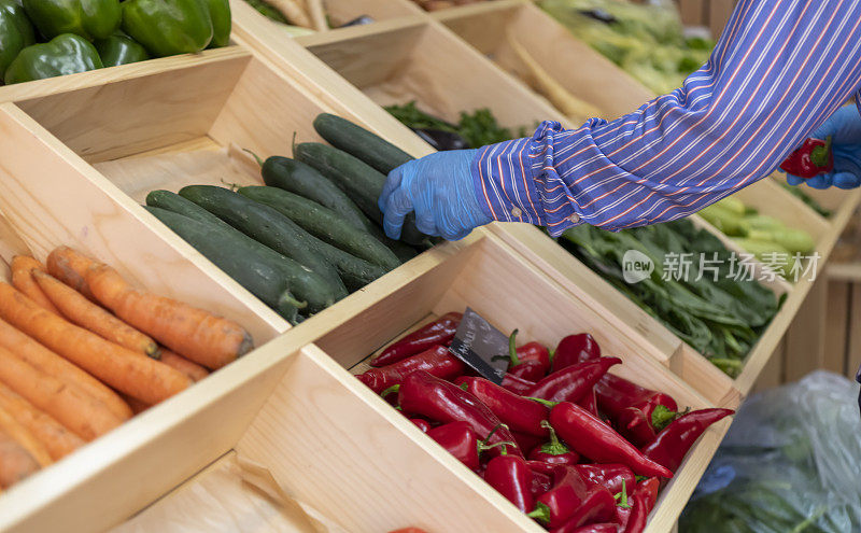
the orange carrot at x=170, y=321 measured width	4 cm.
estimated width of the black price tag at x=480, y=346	5 cm.
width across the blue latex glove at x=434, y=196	10 cm.
